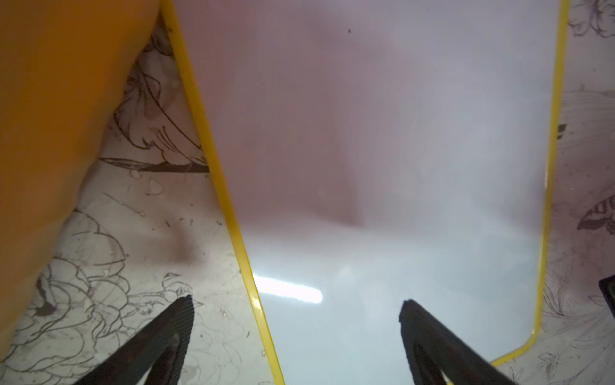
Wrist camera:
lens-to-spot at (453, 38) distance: 11.6cm.
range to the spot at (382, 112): 11.7cm.
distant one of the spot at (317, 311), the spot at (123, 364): The spot at (317, 311).
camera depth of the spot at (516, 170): 14.3cm.
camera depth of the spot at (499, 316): 17.1cm.
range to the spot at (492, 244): 15.3cm.
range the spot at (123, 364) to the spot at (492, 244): 21.0cm.
